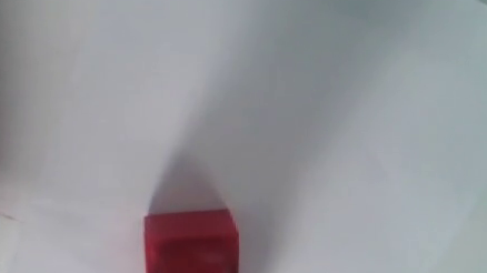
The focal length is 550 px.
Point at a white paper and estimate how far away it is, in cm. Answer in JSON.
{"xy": [317, 91], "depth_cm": 12.6}
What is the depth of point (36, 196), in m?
0.13
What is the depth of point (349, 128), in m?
0.13
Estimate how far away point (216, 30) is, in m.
0.12
